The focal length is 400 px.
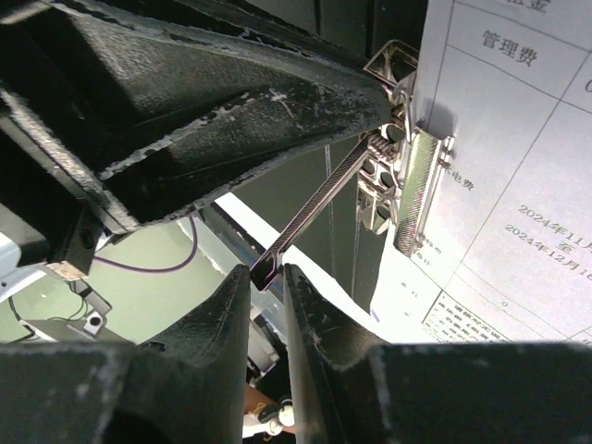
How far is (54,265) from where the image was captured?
101 mm

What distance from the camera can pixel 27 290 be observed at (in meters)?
0.89

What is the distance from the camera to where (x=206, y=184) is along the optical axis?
0.12 metres

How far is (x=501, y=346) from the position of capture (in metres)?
0.04

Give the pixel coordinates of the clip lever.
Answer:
(317, 208)

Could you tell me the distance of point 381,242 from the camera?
0.19 meters

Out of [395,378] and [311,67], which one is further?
[311,67]

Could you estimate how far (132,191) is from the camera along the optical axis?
113mm

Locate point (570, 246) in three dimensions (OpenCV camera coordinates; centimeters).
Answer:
(6.8, 0.6, 10.2)

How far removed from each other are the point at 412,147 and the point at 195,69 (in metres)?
0.07

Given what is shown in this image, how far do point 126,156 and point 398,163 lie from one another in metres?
0.08

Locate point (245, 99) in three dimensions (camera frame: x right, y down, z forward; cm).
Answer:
(-1.3, -3.2, 10.2)

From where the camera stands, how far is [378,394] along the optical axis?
0.114 feet

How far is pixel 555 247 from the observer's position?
0.347 ft

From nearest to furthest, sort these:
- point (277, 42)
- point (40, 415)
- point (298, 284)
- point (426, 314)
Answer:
point (40, 415) < point (277, 42) < point (298, 284) < point (426, 314)

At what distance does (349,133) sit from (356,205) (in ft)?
0.23

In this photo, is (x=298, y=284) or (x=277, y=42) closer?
(x=277, y=42)

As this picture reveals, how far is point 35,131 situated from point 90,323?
103.6cm
